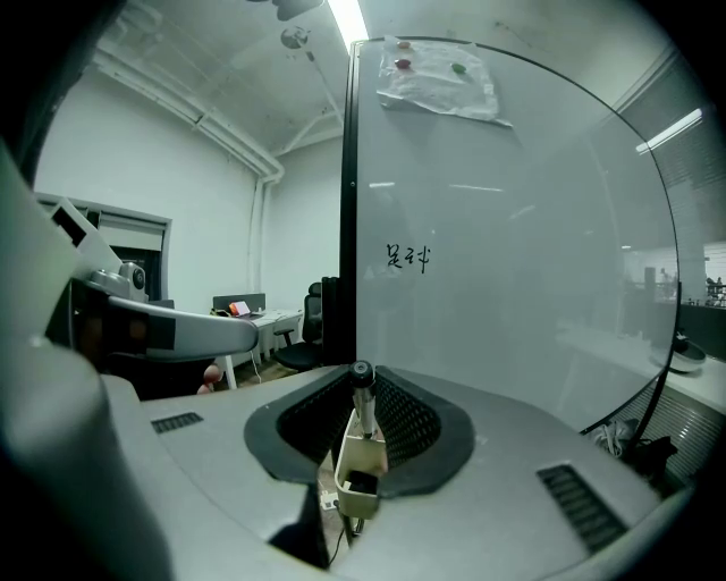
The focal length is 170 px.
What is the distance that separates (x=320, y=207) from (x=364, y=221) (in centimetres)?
235.0

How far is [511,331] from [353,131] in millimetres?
333

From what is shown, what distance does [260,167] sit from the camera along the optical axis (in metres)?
1.95

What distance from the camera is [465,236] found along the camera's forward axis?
174mm

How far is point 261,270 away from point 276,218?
82.7 cm

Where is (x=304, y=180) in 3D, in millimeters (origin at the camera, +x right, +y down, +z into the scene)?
(-890, -1597, 2269)

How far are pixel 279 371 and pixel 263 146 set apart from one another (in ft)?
10.99

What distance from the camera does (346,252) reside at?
196 mm

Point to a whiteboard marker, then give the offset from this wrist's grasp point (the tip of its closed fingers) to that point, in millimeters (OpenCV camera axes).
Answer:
(361,397), offset (5, 18, -7)

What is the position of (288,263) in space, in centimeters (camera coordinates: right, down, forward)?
(-106.1, -33.0, 230.2)

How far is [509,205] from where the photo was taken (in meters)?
0.16

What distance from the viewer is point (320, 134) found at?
2119 millimetres

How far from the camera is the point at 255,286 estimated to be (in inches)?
88.76

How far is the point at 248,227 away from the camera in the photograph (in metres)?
2.15

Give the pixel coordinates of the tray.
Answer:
(361, 478)

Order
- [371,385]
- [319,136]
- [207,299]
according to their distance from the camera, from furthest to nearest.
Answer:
1. [319,136]
2. [207,299]
3. [371,385]

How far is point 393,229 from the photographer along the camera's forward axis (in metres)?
0.19

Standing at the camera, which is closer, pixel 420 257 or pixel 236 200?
pixel 420 257

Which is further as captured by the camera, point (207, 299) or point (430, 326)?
point (207, 299)
